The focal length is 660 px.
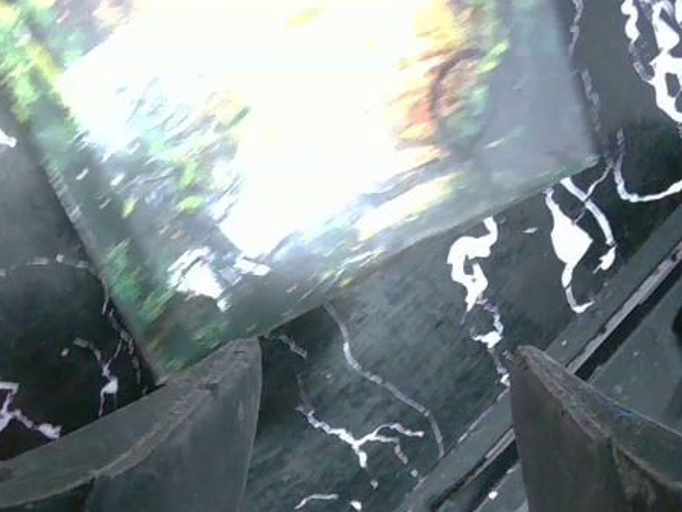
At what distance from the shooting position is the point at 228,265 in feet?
0.577

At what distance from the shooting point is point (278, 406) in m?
0.196

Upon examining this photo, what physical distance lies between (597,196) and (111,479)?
20.2 centimetres

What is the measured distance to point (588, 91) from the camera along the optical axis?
0.225 meters

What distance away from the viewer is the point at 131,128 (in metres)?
0.162

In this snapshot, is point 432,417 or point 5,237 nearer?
point 5,237

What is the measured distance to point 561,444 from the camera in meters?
0.102

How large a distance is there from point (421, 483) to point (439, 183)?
103 mm

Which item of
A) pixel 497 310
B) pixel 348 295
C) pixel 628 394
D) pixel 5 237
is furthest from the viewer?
pixel 628 394

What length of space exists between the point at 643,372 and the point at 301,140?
17.3 cm

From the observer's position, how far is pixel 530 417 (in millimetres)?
124

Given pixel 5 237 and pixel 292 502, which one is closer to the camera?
pixel 5 237

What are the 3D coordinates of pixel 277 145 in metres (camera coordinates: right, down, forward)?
(-0.016, -0.029, 0.173)

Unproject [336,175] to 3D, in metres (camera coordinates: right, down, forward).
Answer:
(-0.001, -0.022, 0.180)

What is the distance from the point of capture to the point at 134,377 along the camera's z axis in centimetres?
18.0

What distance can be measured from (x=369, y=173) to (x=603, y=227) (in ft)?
0.340

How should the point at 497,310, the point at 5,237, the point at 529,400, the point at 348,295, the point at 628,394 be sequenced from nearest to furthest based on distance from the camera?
1. the point at 529,400
2. the point at 5,237
3. the point at 348,295
4. the point at 497,310
5. the point at 628,394

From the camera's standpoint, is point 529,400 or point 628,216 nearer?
point 529,400

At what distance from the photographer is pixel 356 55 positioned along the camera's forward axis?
17.7cm

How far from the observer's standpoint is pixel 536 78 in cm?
19.9

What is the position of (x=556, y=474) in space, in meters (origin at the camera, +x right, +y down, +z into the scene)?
(0.036, 0.036, 0.105)

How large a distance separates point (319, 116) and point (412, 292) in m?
0.065

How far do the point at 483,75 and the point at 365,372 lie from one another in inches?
3.81
